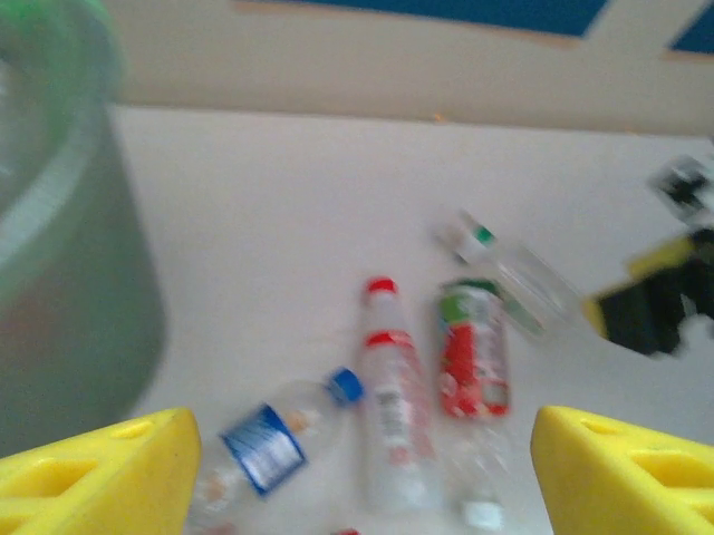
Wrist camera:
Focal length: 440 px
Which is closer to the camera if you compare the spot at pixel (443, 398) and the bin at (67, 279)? The bin at (67, 279)
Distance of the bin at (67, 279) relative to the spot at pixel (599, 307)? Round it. 34 cm
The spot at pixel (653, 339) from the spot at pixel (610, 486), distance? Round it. 30 cm
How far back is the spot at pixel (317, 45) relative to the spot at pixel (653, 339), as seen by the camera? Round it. 18 cm
